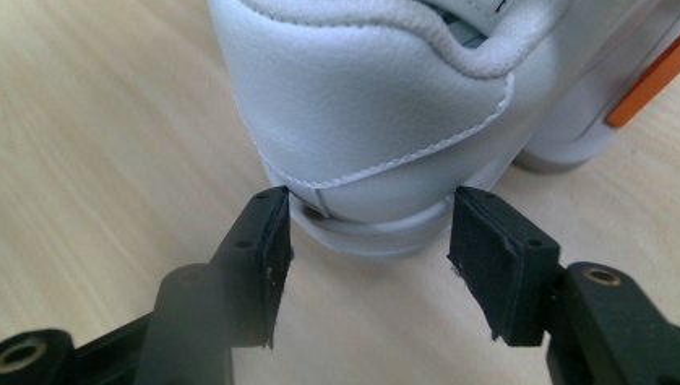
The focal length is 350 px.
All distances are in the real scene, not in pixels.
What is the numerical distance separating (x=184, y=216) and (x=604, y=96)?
0.209 metres

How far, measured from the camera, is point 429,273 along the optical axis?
155 mm

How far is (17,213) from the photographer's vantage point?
194 mm

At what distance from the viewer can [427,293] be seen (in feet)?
0.501

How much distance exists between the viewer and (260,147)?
0.093 metres

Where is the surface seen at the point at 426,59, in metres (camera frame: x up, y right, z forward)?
(0.023, 0.015, 0.062)

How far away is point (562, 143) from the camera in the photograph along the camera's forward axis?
6.08 inches

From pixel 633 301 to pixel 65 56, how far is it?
0.303 meters

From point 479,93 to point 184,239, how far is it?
156 millimetres

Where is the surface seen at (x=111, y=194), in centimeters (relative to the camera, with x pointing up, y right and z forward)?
(-0.1, -12.4, 19.0)

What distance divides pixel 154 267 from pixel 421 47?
16.7cm

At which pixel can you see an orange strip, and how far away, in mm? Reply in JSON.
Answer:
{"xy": [645, 83], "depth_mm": 135}

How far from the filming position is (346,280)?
16.0cm

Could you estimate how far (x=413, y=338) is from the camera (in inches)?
5.83

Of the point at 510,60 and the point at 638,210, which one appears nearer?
the point at 510,60

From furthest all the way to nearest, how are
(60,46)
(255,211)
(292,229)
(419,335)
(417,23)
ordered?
(60,46)
(292,229)
(419,335)
(255,211)
(417,23)

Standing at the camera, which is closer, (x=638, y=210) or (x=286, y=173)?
(x=286, y=173)

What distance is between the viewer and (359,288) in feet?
0.517
